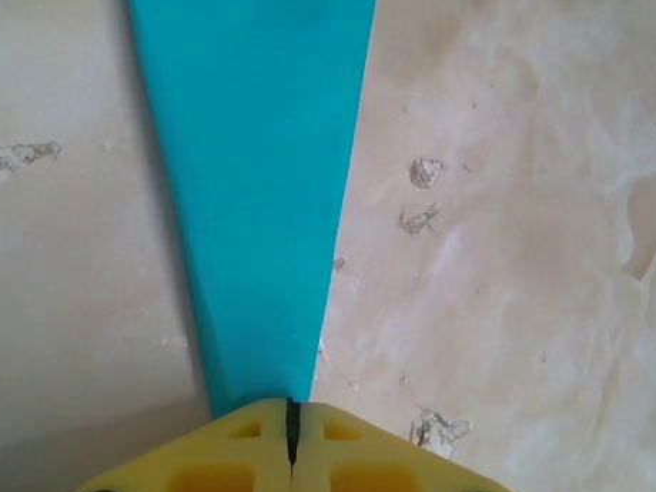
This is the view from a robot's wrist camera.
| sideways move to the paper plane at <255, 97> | left by 6 mm |
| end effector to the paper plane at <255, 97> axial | 26 mm |
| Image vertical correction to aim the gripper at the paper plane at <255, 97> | up |
